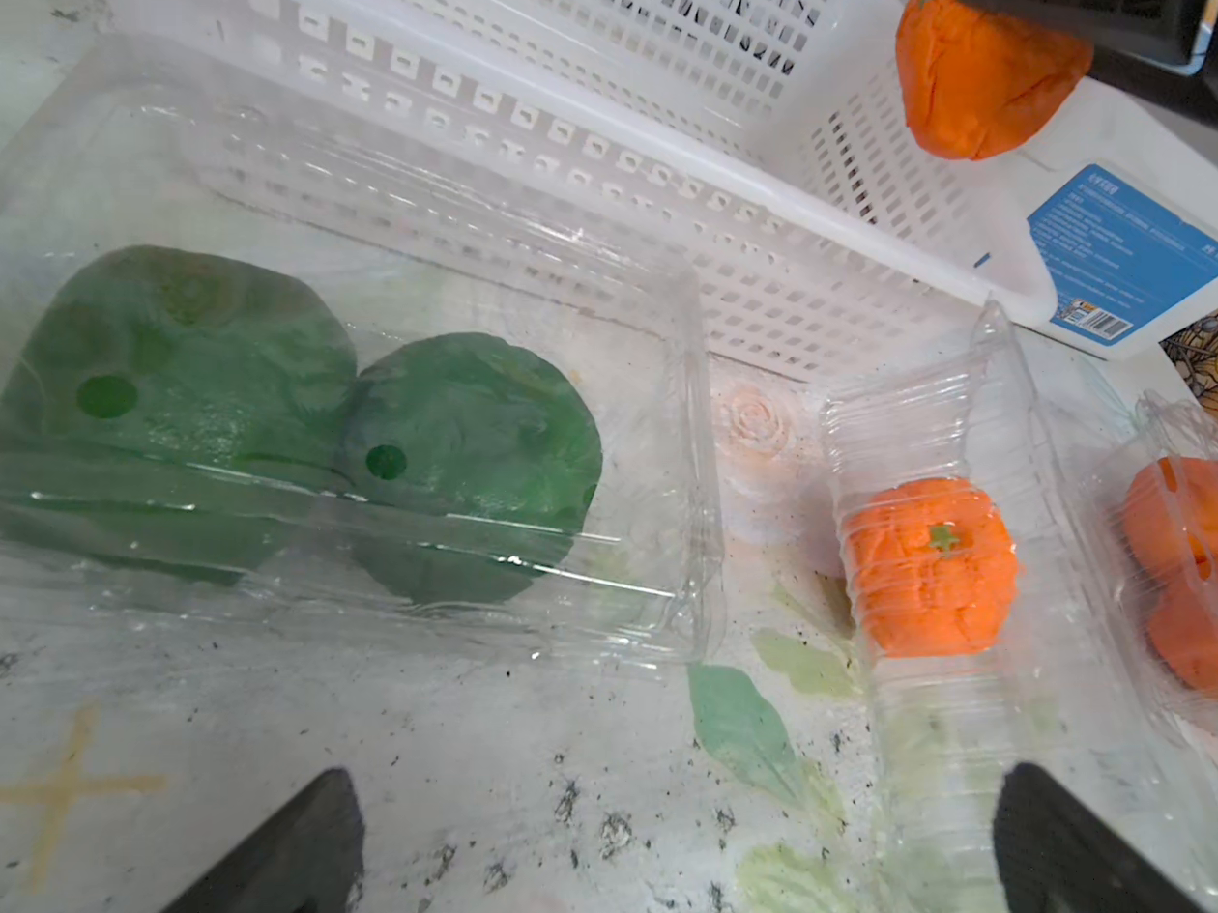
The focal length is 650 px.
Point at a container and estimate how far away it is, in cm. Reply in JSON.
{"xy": [375, 223], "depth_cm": 24.2}
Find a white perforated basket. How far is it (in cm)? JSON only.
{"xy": [621, 42], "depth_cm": 38.2}
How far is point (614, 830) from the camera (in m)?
0.181
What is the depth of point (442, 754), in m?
0.170
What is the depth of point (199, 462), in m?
0.121
